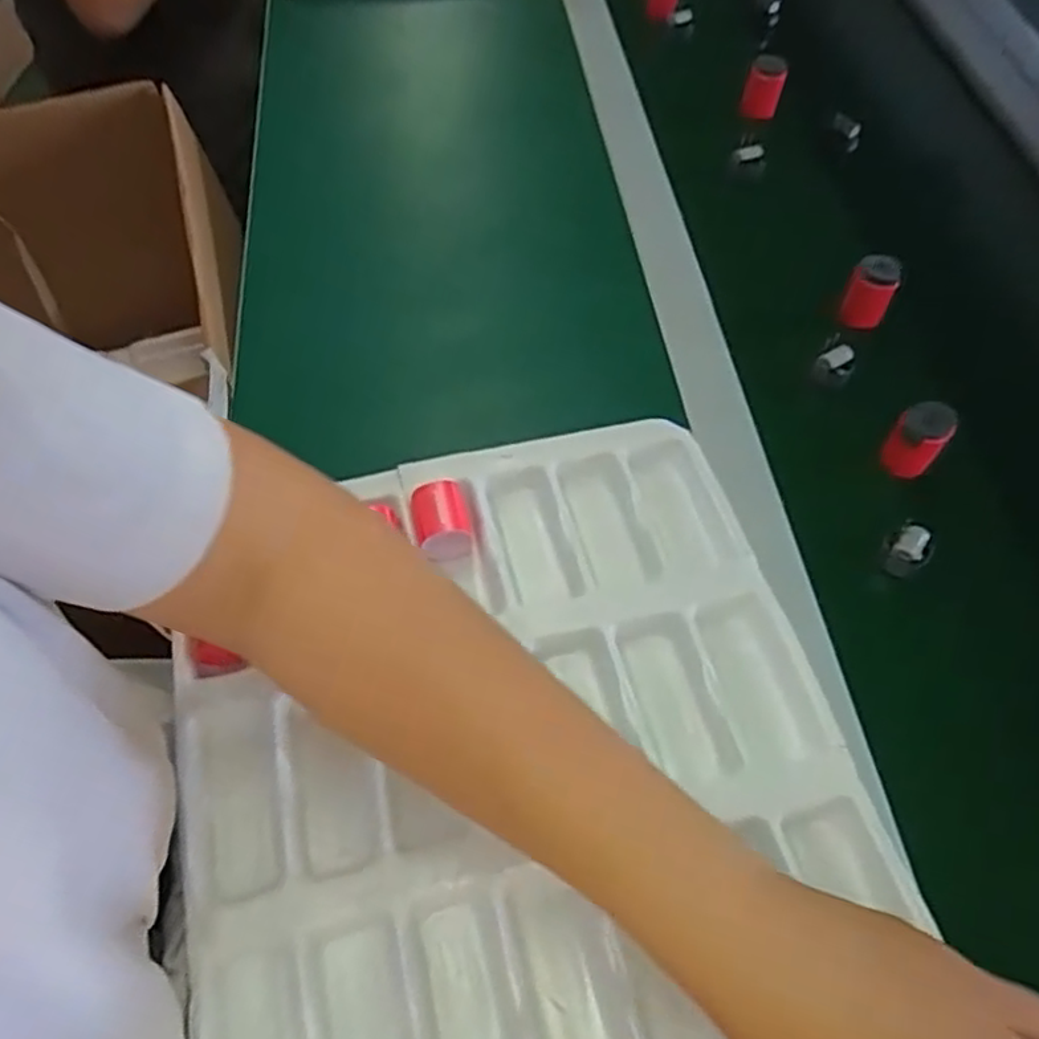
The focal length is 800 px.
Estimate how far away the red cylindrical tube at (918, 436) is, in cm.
49.2
